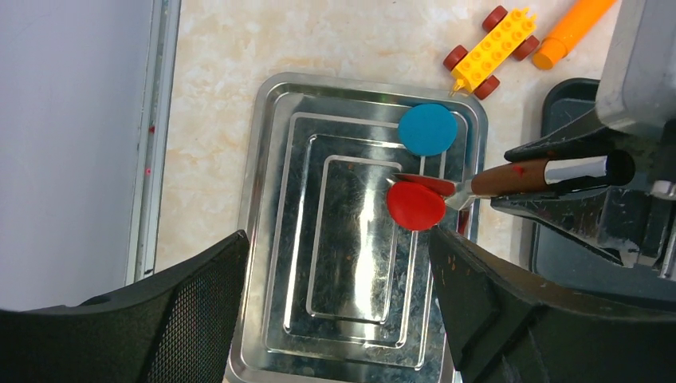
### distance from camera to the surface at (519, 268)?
10.0 cm.

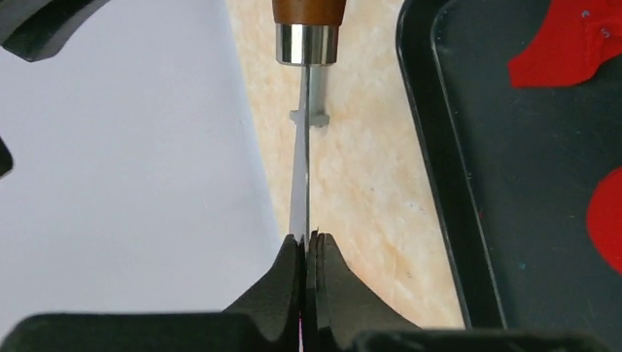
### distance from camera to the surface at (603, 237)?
22.6 cm.

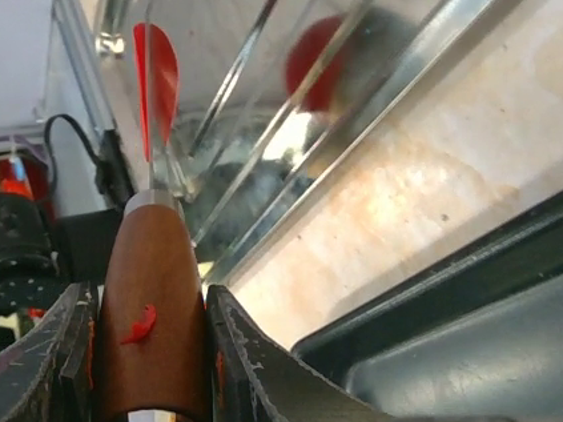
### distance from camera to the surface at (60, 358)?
8.9 cm.

